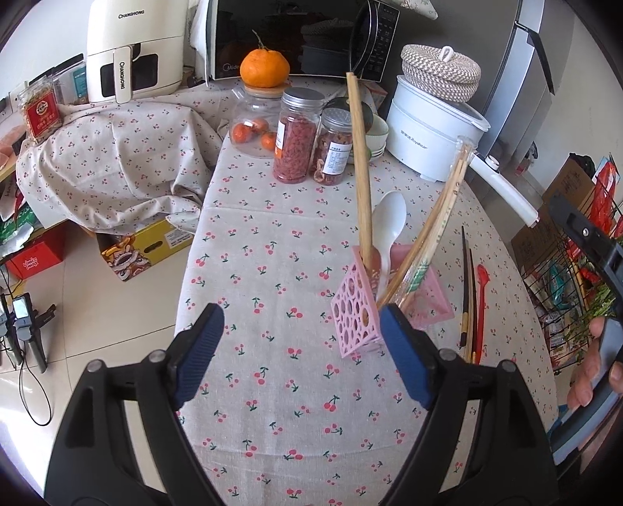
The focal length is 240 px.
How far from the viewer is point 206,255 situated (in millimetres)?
277

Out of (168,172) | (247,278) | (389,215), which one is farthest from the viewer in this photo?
(168,172)

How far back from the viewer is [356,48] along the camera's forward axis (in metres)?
0.43

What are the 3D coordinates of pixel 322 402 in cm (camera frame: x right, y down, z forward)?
(2.1, 15.4, 19.6)

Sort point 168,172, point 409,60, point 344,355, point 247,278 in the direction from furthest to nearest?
point 168,172, point 409,60, point 247,278, point 344,355

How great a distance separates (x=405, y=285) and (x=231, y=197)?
0.27 metres

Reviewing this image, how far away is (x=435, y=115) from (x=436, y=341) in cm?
38.6

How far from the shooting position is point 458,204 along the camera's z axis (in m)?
0.44

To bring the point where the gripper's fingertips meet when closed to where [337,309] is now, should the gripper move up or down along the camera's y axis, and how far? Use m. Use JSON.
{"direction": "down", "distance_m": 0.032}

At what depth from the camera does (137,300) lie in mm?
519

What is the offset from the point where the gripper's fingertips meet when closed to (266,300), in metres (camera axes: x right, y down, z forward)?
(-0.038, 0.027, 0.127)

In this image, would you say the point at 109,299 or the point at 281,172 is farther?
the point at 109,299

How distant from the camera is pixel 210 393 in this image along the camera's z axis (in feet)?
0.61

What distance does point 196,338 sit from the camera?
0.08 m

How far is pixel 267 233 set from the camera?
1.022ft

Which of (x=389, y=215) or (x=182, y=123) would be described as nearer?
(x=389, y=215)

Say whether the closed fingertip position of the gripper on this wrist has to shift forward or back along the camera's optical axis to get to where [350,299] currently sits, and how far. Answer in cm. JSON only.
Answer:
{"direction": "forward", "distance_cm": 7.7}

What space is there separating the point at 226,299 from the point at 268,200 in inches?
6.46

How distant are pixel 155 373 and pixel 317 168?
36.9 centimetres

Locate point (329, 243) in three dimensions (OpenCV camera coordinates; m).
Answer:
(0.038, -0.002, 0.319)

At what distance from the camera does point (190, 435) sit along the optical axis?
15.2cm

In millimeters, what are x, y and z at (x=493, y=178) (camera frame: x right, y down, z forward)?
(401, -139, 367)

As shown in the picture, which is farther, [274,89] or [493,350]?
[274,89]

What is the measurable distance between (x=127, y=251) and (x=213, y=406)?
485mm

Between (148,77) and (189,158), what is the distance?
0.699 feet

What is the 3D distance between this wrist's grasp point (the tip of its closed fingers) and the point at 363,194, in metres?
0.08

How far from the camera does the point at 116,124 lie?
0.32 meters
